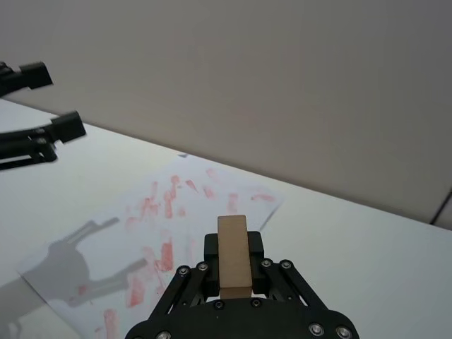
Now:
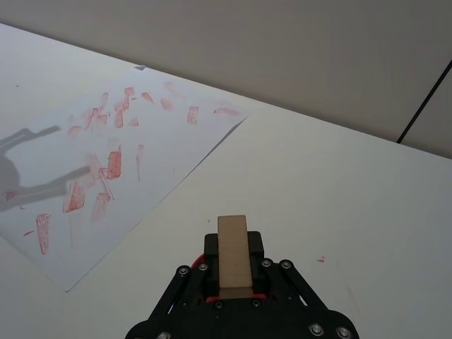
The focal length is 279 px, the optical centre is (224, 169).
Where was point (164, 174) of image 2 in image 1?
hidden
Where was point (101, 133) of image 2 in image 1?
[154, 223]
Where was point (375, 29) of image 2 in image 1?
[396, 130]
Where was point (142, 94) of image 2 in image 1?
[186, 182]
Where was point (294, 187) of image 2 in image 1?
[331, 277]
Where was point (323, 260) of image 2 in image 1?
out of view
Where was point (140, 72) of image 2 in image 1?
[183, 159]
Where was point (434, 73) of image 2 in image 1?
out of view
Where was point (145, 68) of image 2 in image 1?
[188, 155]
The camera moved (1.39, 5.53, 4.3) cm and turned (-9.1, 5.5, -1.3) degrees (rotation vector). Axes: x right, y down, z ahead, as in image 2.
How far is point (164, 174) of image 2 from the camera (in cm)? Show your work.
Match in image 1: hidden, so can't triangulate
Estimated depth ≈ 29.8 cm
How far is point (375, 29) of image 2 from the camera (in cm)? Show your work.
Match in image 1: (396, 130)
Lens distortion: small
Corrected for the turn = (396, 130) rotated by (9.1, -5.5, 1.3) degrees = (367, 90)
Parallax in y = 90 − 29 = 61 px
Pixels from centre = 90 − 169 = -79 px
Depth = (focal length × move down − pixels from centre × move ahead) ÷ parallax = (279 × 5.53 − (-79) × 4.3) ÷ 61 = (1542.87 − (-339.7)) ÷ 61 = 1882.57 ÷ 61 = 30.9 cm
